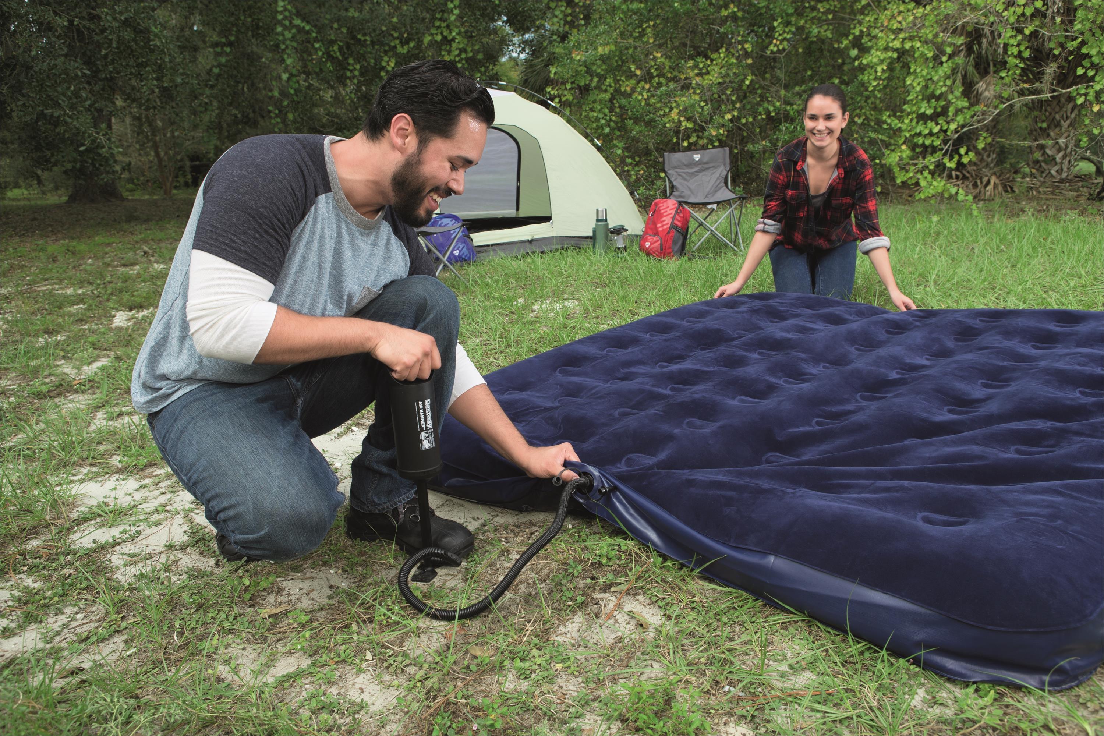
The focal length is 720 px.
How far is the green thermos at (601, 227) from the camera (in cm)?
546.1
